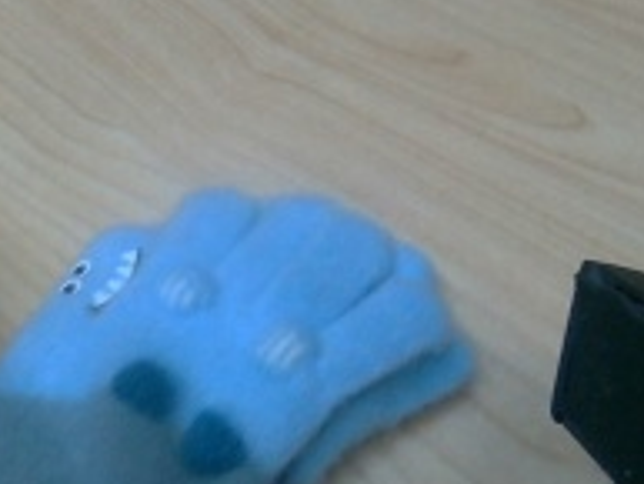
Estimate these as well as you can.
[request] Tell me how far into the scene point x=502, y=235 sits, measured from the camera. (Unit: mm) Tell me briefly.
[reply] Point x=502, y=235 appears at a camera distance of 207 millimeters.
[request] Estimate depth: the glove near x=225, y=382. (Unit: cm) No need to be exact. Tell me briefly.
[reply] The glove near x=225, y=382 sits 15 centimeters from the camera.
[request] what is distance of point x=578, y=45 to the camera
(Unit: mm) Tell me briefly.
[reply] From the lens, point x=578, y=45 is about 251 millimeters away.
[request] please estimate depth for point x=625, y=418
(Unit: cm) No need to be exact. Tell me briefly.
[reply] Relative to the camera, point x=625, y=418 sits at a depth of 9 centimeters.
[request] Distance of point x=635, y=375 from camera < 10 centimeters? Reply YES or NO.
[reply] YES
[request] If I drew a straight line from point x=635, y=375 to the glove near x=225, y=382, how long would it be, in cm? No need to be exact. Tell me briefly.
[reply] Point x=635, y=375 and the glove near x=225, y=382 are 9 centimeters apart.
